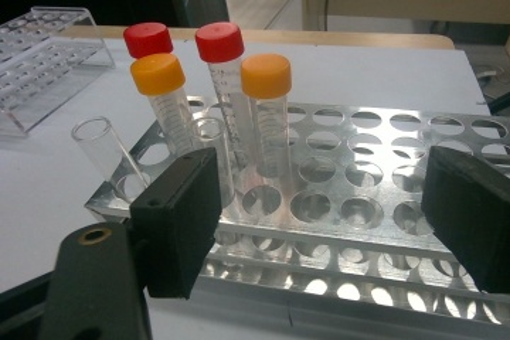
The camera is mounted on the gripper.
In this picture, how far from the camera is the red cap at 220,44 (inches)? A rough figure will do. 5 in or so.
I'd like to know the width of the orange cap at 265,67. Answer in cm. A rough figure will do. Around 2 cm across.
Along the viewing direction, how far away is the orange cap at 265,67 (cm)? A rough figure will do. Approximately 12 cm.
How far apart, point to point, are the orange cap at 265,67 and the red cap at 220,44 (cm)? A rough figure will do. About 3 cm, straight-line.
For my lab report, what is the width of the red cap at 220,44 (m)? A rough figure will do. Something like 0.02 m.
